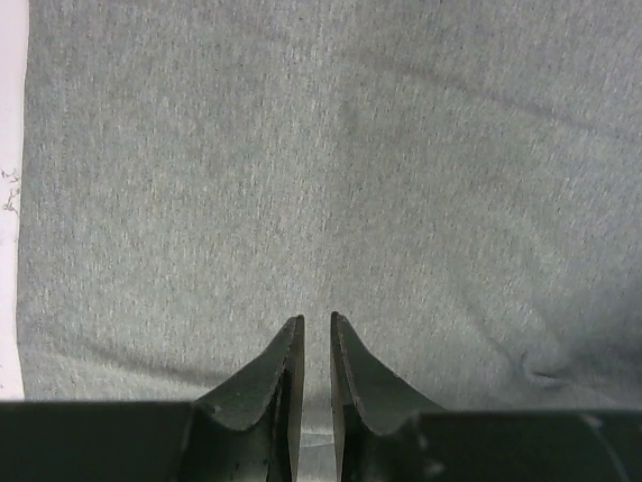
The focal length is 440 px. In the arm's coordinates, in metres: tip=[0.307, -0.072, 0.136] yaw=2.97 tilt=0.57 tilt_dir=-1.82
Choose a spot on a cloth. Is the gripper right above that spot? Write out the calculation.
Cloth: pixel (442, 171)
Spot straight below the gripper: (307, 237)
Offset right in the image ~ 0.079 m
Offset up in the image ~ 0.039 m
Image right, in the arm's axes = (cos(yaw), sin(yaw)) = (cos(2.97), sin(2.97)) = (-0.985, 0.171)
Image up, in the arm's axes = (-sin(yaw), cos(yaw)) = (-0.171, -0.985)
Move = offset right * image right + offset up * image up = 0.079 * (-0.985, 0.171) + 0.039 * (-0.171, -0.985) = (-0.084, -0.025) m
Target = tip + move = (0.307, -0.072) + (-0.084, -0.025) = (0.223, -0.097) m
Distance to move = sqrt((-0.084)**2 + (-0.025)**2) = 0.088 m
Lined up (within 0.02 m)? 0.088 >= 0.02, so no
